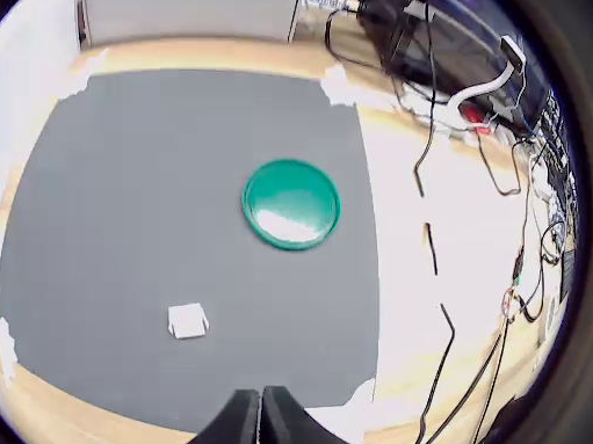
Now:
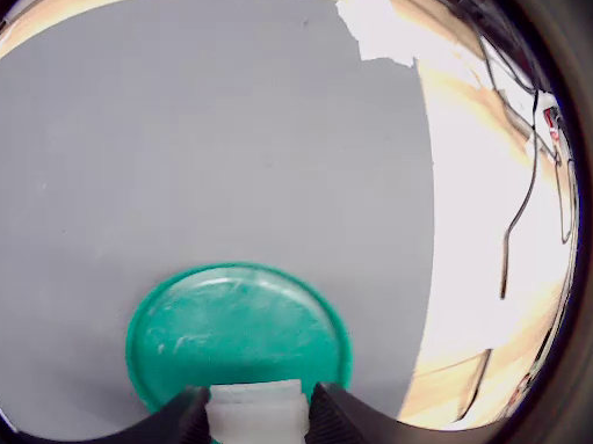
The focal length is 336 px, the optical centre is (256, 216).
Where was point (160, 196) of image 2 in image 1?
[259, 141]
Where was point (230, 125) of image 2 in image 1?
[283, 122]
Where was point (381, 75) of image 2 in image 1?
[338, 109]
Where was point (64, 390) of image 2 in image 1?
[184, 234]
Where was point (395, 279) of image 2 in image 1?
[351, 173]
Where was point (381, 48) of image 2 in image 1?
[338, 98]
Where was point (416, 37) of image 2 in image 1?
[356, 92]
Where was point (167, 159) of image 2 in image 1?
[261, 130]
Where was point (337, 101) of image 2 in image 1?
[320, 117]
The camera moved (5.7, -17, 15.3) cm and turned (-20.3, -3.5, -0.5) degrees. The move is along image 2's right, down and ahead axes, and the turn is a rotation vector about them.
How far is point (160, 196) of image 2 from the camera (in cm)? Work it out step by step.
Same point in image 1: (259, 141)
Lens distortion: small
Corrected for the turn = (259, 141) rotated by (20.3, 3.5, 0.5) degrees = (283, -2)
Shift in y = -2 − 196 = -198 px
Pixels from centre = -2 − 216 = -218 px
Depth = (focal length × move down − pixels from centre × move ahead) / shift = (336 × (-17) − (-218) × 15.3) / (-198) = (-5712 − (-3335.4)) / (-198) = -2376.6 / (-198) = 12.0 cm
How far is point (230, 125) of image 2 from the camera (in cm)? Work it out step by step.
Same point in image 1: (283, 122)
Lens distortion: small
Corrected for the turn = (283, 122) rotated by (20.3, 3.5, 0.5) degrees = (313, -29)
Shift in y = -29 − 125 = -154 px
Pixels from centre = -29 − 216 = -245 px
Depth = (focal length × move down − pixels from centre × move ahead) / shift = (336 × (-17) − (-245) × 15.3) / (-154) = (-5712 − (-3748.5)) / (-154) = -1963.5 / (-154) = 12.8 cm
